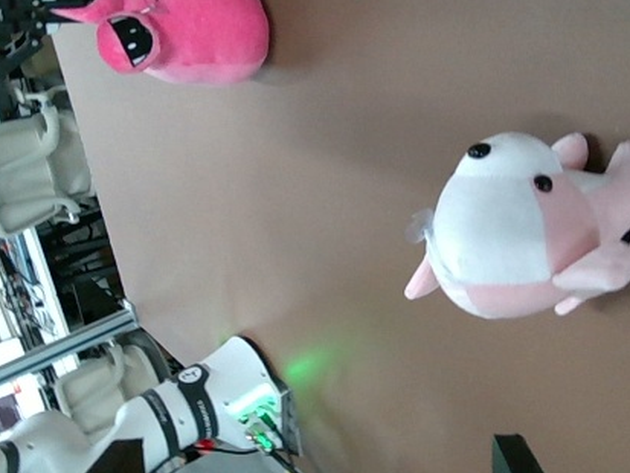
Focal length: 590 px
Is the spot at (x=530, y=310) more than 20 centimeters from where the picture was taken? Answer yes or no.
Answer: yes
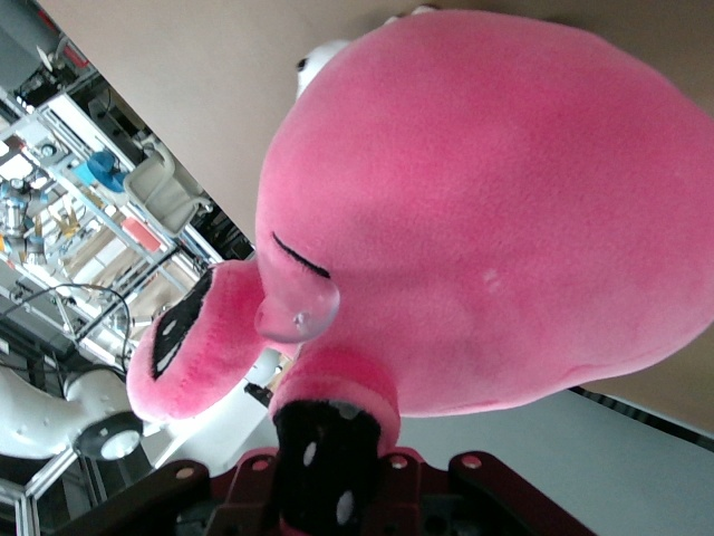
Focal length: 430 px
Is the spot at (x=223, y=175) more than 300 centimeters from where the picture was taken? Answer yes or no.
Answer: no
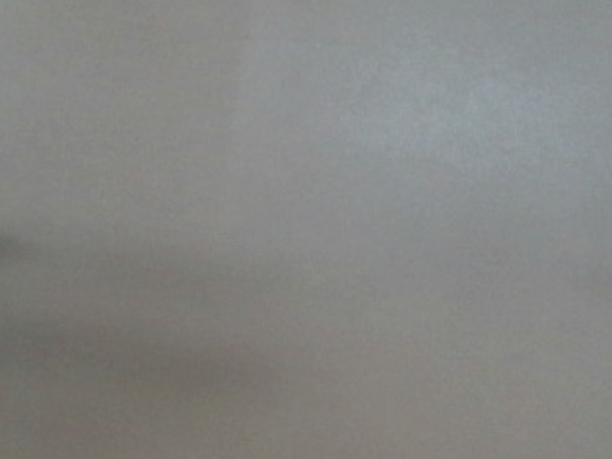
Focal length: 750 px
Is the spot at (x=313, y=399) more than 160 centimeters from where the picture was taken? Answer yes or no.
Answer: no
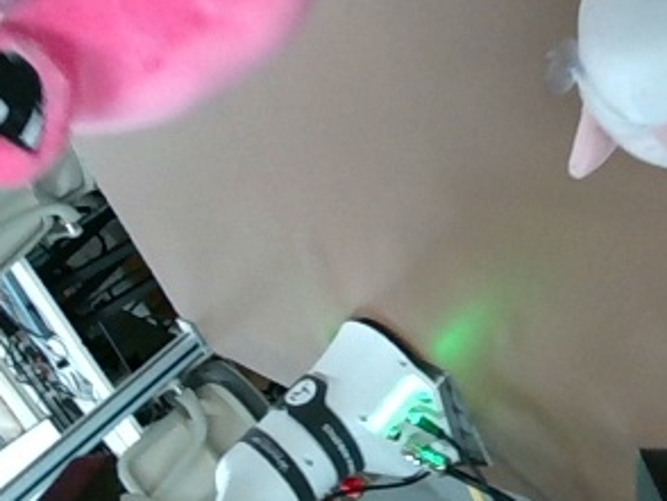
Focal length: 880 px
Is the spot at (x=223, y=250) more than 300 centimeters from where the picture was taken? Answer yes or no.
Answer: no
